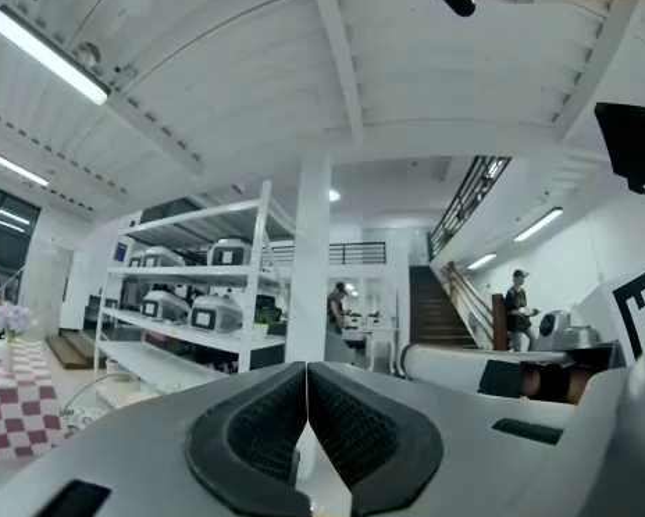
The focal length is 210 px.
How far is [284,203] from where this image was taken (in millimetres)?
5645

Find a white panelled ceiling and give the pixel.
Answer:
(407,46)

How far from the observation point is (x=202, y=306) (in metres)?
1.314

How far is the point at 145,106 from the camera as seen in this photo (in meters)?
1.310

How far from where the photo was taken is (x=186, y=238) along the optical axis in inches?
71.18

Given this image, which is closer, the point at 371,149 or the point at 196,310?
the point at 196,310

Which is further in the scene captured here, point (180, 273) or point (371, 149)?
point (371, 149)

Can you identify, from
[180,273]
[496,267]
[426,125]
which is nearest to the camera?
[180,273]

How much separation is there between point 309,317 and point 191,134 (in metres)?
2.167

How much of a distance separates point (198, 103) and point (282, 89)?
0.781 metres

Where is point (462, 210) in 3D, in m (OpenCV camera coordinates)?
(3.282, -1.116, 4.457)

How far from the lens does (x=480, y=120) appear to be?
155.3 cm

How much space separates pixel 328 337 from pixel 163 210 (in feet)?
19.747

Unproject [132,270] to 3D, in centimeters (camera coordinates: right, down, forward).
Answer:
(-160.5, 10.0, 138.4)

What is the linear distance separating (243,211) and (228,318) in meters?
0.752

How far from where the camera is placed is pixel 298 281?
1511mm

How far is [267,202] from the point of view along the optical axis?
122.0 cm

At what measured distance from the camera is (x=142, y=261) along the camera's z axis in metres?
1.593
